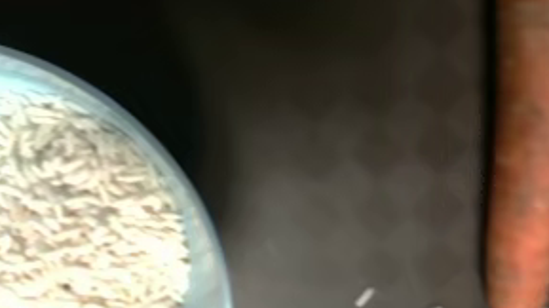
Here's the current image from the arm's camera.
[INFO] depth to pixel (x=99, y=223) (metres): 0.16
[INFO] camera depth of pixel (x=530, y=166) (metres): 0.16
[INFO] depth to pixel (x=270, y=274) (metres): 0.18
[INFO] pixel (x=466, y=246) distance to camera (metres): 0.18
